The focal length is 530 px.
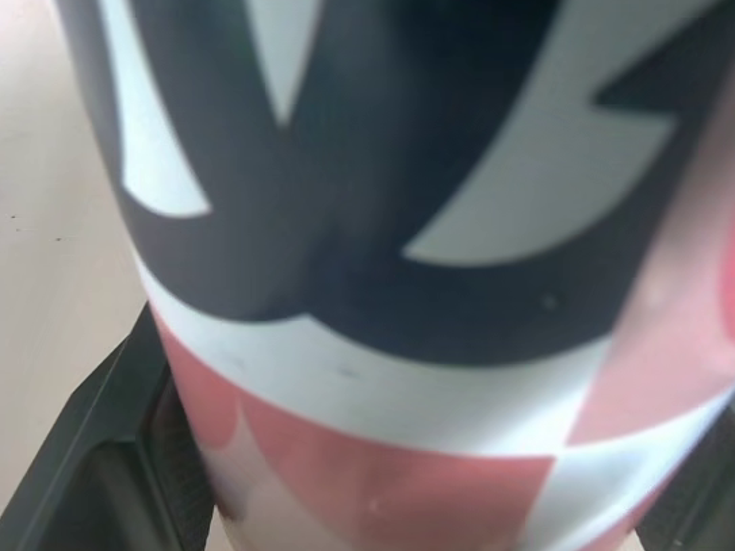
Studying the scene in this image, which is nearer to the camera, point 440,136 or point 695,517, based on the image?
point 440,136

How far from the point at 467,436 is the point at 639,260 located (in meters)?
0.023

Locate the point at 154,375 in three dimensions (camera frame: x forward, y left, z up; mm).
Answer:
(63, 25, -12)

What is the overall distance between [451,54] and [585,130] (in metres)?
0.011

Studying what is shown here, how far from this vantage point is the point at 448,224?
42 mm

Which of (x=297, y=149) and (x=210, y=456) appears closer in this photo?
(x=297, y=149)

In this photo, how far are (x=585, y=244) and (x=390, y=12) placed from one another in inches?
0.92

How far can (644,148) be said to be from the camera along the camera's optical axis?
39 millimetres

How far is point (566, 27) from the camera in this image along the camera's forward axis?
0.035 m

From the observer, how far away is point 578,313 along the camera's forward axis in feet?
0.152

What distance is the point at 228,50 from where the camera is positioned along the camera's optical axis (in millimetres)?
40

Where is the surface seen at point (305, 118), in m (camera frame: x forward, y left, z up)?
(0.040, 0.005, 0.012)

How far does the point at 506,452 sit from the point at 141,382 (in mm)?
42

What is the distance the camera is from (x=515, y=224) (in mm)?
42

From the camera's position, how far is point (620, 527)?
0.216 ft

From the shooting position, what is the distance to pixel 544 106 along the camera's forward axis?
0.037 metres

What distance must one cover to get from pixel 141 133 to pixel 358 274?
2.4 centimetres

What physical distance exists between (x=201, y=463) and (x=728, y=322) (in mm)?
60

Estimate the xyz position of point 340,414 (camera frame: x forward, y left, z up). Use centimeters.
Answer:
(5.5, 0.3, -1.4)

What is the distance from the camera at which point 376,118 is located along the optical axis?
39 mm
